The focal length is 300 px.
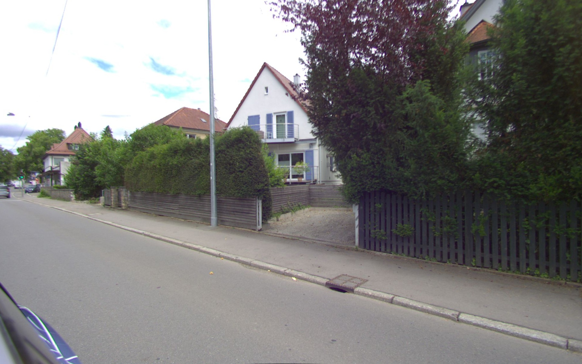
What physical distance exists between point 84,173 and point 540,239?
1176 inches

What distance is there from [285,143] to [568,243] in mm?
18244

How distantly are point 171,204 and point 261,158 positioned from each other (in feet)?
19.1

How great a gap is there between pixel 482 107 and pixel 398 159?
1.63 m

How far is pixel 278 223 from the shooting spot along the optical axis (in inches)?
410

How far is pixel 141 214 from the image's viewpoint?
14048 millimetres

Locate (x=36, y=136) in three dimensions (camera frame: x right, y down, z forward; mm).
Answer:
(-64863, -11281, 78392)

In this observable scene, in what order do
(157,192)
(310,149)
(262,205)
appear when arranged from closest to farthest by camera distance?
1. (262,205)
2. (157,192)
3. (310,149)

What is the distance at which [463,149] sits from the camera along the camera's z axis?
492 centimetres

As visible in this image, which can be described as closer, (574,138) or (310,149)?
(574,138)

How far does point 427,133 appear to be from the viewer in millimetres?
5261

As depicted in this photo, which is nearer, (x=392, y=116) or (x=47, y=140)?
(x=392, y=116)

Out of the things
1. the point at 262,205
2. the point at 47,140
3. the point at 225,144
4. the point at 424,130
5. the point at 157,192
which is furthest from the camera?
the point at 47,140

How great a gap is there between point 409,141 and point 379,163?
2.31ft

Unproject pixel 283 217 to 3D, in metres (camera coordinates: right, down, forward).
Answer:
(-0.11, 1.37, 11.55)

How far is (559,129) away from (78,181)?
30.7m

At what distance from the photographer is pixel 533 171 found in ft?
15.3

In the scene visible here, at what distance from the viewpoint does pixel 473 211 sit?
5228mm

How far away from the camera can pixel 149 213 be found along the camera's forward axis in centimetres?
1436

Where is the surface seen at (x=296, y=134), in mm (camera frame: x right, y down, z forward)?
(702, -3290, 22114)

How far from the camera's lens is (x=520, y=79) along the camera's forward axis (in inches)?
157

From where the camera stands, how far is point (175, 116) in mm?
34849

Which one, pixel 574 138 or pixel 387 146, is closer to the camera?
pixel 574 138
